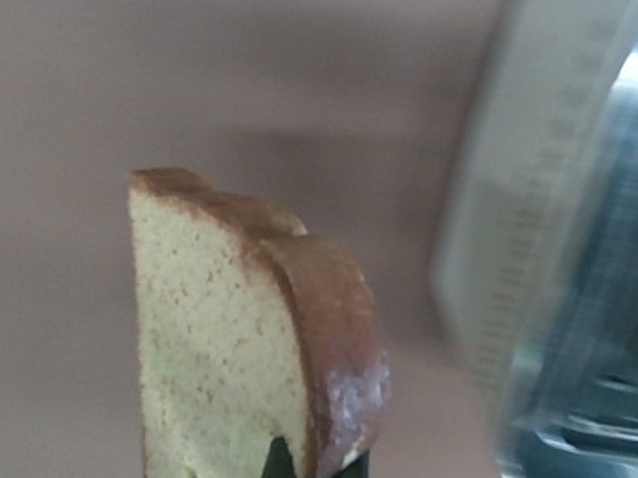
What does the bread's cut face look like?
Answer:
It is pale yellow with small brownish specks.
Depth comparison between the spot at pixel column 335, row 449 and the spot at pixel column 296, row 37: which is farther? Return JSON.
Answer:
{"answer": "spot at pixel column 296, row 37"}
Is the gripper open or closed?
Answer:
Partly open, around the bread.
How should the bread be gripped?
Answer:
Gently, to avoid squashing it.
Compute the depth of the bread at column 252, row 331 in camera coordinates. Use meters. Return JSON.
Answer:
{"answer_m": 0.164}
